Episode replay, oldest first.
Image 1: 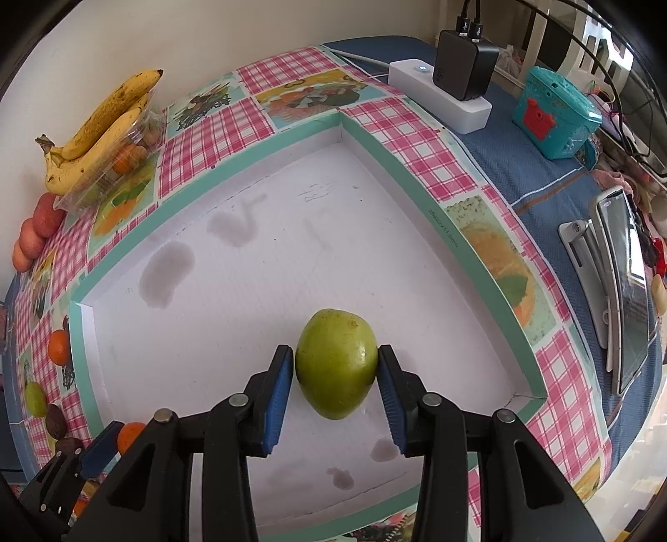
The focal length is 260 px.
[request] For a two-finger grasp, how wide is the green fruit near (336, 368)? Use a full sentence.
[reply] The real-world width of the green fruit near (336, 368) is close to 0.036m.
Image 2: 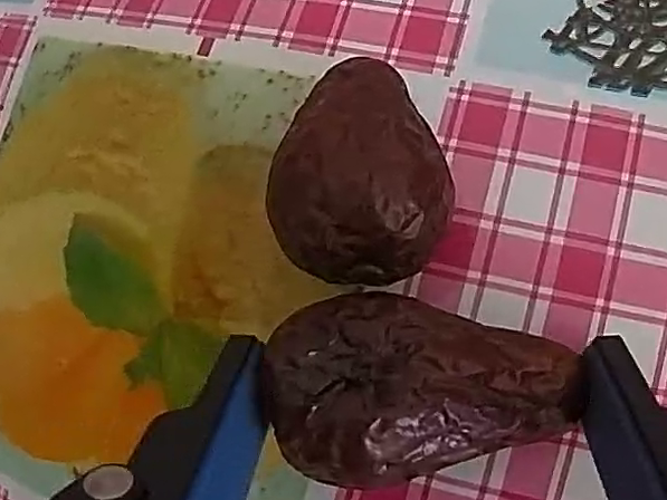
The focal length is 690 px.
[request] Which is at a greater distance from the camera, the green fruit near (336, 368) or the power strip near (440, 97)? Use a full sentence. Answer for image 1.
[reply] From the camera's viewpoint, the farther of the green fruit near (336, 368) and the power strip near (440, 97) is the power strip.
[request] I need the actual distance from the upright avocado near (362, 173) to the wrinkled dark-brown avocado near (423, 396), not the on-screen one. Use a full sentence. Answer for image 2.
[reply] The Euclidean distance from the upright avocado near (362, 173) to the wrinkled dark-brown avocado near (423, 396) measures 0.039m.
